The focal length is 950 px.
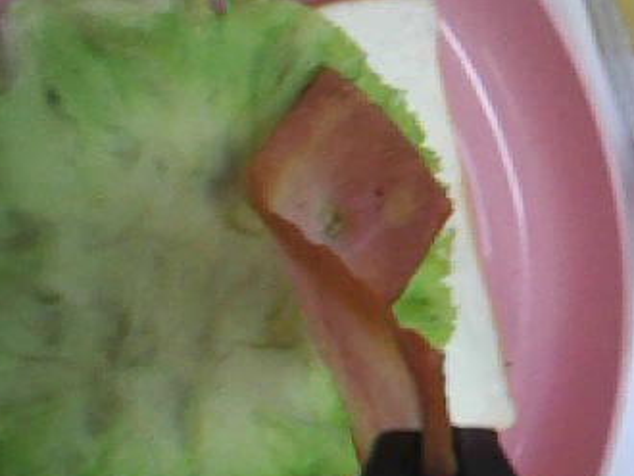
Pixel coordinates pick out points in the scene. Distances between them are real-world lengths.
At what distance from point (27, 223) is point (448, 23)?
0.116m

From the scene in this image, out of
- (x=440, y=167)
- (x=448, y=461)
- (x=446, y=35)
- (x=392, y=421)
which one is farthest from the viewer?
(x=446, y=35)

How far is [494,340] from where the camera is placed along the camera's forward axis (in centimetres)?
22.8

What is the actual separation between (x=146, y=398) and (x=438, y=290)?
0.070 meters

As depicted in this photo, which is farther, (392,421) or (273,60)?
(273,60)

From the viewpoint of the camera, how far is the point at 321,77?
0.643 ft

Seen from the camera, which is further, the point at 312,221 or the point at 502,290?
the point at 502,290

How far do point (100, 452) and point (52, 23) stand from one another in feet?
0.244

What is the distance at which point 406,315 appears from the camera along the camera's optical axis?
0.681ft

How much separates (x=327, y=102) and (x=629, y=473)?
0.167m

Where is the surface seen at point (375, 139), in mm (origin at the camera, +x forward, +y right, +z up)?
(194, 12, 20)

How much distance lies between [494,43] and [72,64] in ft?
0.363

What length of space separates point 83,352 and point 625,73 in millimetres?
197

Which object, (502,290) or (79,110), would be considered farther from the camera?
(502,290)

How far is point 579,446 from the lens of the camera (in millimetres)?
237

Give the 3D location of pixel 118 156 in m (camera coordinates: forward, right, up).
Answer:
(0.176, -0.035, 0.015)

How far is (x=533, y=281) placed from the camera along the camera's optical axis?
248mm

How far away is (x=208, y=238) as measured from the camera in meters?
0.182

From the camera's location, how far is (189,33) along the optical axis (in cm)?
18.2

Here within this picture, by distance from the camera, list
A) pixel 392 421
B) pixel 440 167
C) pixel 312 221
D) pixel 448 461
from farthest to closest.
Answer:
pixel 440 167 > pixel 312 221 > pixel 392 421 > pixel 448 461

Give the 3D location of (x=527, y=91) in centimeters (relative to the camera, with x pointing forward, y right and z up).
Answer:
(24.0, 5.4, 3.8)

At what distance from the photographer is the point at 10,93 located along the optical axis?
167 millimetres

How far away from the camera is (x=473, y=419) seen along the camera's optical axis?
0.222 m
